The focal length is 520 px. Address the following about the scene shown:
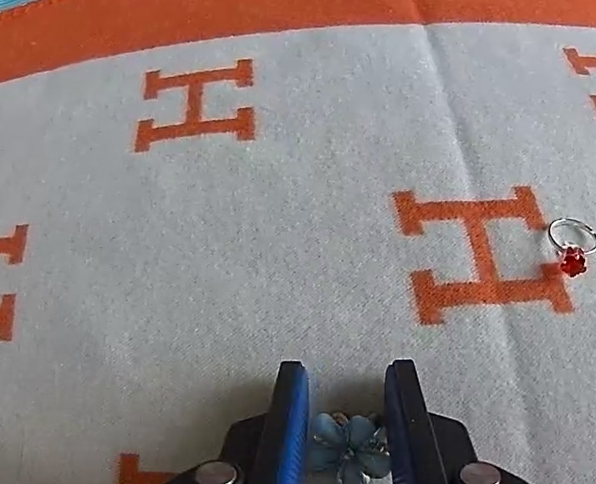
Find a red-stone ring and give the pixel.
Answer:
[573, 237]

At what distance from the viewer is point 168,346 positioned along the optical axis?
5.52 inches

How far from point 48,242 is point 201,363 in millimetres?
74

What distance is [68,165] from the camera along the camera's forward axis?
0.593 feet

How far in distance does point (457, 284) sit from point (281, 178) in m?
0.065

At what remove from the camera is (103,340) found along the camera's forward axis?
0.143 meters

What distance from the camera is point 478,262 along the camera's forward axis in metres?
0.141

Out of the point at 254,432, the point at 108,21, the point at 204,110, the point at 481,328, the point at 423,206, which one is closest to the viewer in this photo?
the point at 254,432

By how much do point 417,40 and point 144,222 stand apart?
0.415ft

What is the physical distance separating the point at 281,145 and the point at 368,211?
4.0 cm

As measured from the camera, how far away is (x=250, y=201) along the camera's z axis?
161 mm

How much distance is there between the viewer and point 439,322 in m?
0.134

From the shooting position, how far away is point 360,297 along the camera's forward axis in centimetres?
14.1

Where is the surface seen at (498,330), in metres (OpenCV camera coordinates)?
(0.054, 0.024, 0.131)

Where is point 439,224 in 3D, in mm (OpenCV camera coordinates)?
(42, -5, 149)

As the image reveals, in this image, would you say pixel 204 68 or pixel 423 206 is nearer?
pixel 423 206

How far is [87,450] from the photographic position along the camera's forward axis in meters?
0.127

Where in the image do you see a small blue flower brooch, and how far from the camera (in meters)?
(351, 452), 0.116 meters

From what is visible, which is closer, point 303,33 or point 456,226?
point 456,226
